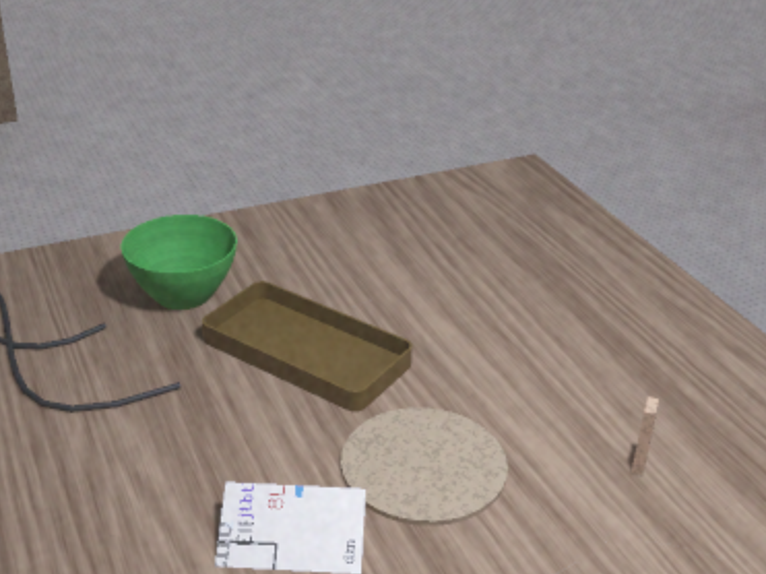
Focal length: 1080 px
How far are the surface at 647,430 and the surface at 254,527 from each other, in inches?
10
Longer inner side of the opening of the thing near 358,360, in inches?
6
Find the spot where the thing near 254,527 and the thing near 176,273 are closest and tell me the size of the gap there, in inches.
8
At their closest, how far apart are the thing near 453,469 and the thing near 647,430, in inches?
3
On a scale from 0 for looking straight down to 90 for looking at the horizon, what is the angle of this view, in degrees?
57
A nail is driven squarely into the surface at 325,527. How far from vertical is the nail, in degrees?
24
